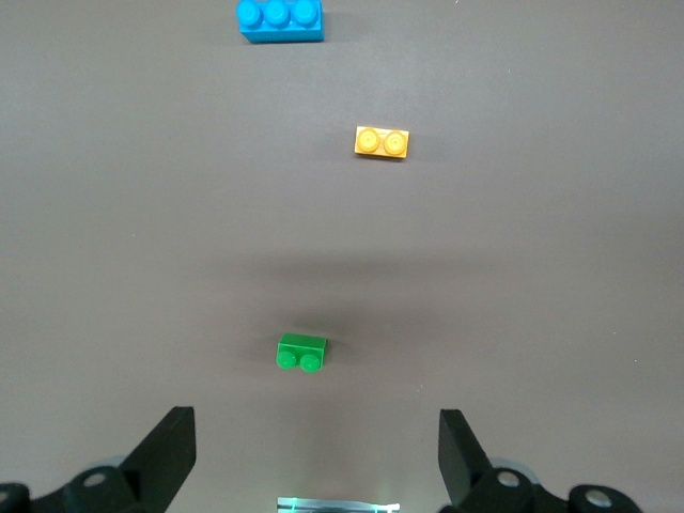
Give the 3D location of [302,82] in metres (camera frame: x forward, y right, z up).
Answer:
(0.519, -0.053, 0.224)

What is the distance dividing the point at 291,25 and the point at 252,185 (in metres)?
0.198

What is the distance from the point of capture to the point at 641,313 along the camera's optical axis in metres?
0.565

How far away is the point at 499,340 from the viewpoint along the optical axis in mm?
585

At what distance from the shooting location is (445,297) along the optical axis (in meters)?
0.575

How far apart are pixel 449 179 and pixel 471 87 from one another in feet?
0.374

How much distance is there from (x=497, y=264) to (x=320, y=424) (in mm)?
355

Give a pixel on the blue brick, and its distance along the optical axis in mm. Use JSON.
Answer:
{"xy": [280, 19], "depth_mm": 456}

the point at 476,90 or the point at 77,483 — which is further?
the point at 476,90

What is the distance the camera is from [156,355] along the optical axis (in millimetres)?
620

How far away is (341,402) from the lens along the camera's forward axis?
0.622 m

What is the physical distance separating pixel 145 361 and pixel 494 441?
21.33 inches

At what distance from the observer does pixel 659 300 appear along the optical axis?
0.559 metres

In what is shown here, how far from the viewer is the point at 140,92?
531 millimetres

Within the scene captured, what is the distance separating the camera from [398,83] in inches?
20.20

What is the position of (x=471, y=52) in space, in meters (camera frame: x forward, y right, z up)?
(0.500, 0.154, 0.253)

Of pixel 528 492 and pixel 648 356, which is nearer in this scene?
pixel 528 492

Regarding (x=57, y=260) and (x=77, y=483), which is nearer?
(x=77, y=483)

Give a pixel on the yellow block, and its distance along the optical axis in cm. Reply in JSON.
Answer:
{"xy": [382, 142], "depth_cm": 50.5}
